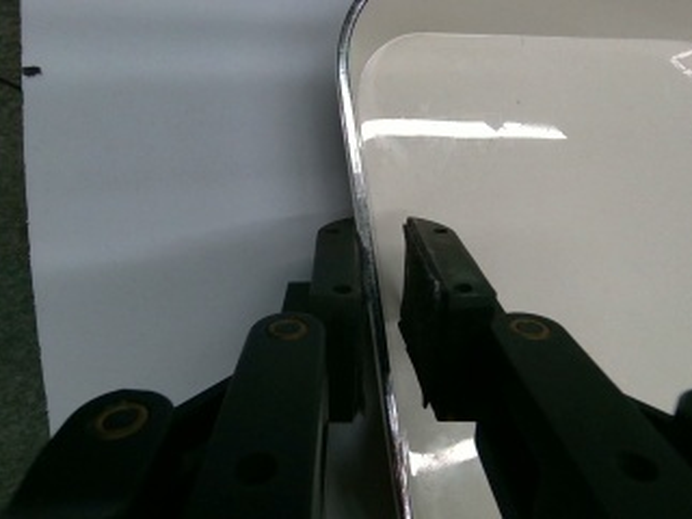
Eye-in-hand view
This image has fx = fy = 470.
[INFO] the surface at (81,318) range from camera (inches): 4
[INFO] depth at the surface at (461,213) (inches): 4
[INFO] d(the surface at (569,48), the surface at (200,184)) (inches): 4
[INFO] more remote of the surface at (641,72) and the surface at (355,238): surface at (641,72)
